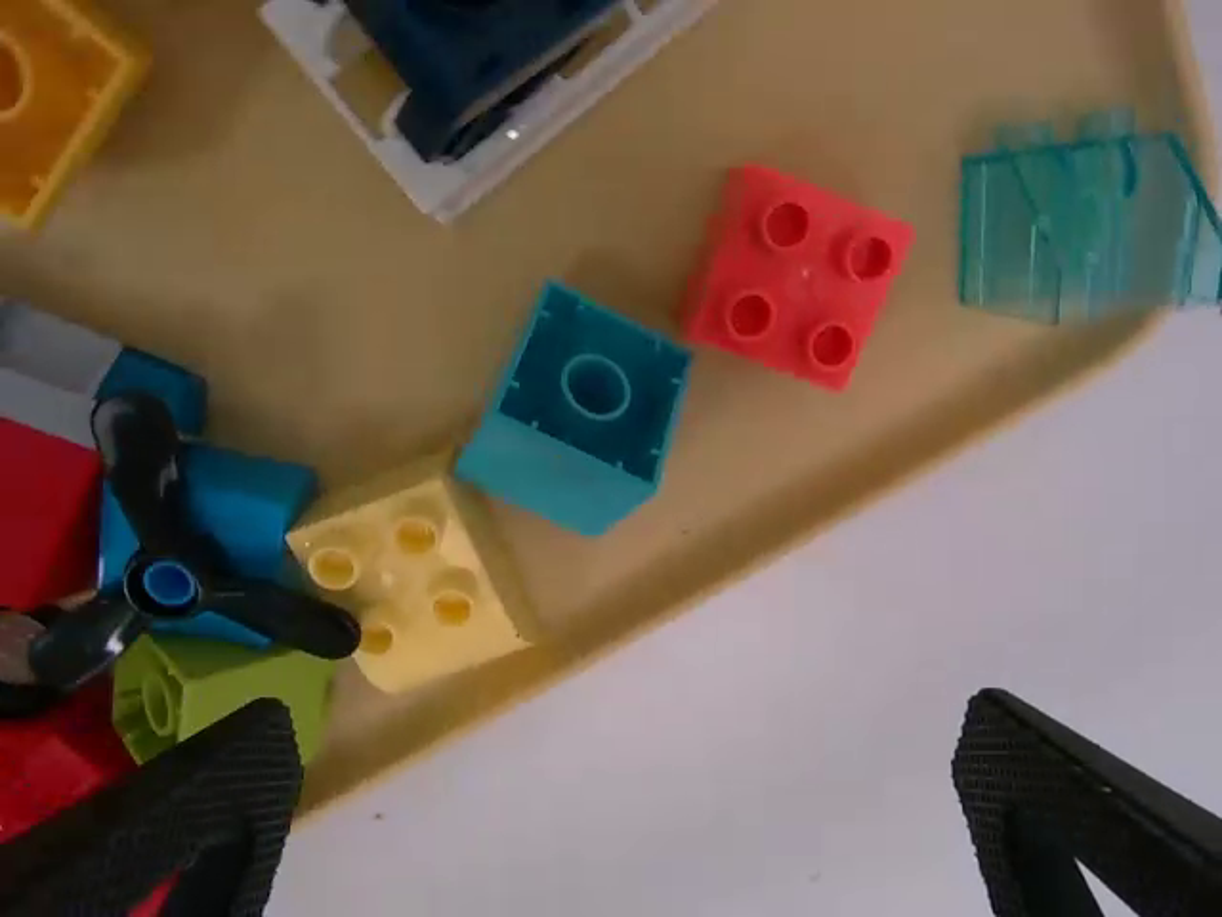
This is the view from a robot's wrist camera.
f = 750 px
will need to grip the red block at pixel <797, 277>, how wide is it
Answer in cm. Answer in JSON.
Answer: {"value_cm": 3.4}
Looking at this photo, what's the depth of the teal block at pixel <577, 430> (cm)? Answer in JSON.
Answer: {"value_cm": 13.4}
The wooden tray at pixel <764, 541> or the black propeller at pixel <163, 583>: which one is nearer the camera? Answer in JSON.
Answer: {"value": "black propeller"}
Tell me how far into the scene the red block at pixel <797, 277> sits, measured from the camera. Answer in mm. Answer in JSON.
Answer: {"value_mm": 133}
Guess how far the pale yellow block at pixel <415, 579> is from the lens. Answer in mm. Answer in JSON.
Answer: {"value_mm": 144}
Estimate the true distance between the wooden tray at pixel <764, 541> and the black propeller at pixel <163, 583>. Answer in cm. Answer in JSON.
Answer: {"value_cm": 11.8}
